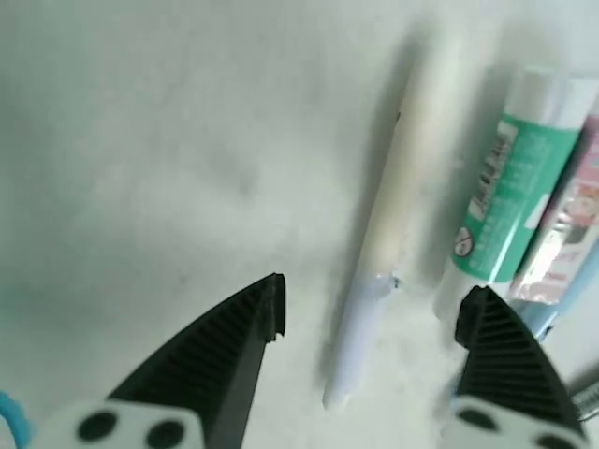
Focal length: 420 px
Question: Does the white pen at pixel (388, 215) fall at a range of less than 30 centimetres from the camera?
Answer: Yes

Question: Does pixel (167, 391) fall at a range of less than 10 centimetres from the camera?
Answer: Yes

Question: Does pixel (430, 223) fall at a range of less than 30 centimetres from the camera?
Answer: Yes

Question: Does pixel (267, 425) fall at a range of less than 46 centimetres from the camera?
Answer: Yes

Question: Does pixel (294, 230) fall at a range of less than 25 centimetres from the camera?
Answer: Yes

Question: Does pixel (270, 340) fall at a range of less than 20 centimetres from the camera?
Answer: Yes

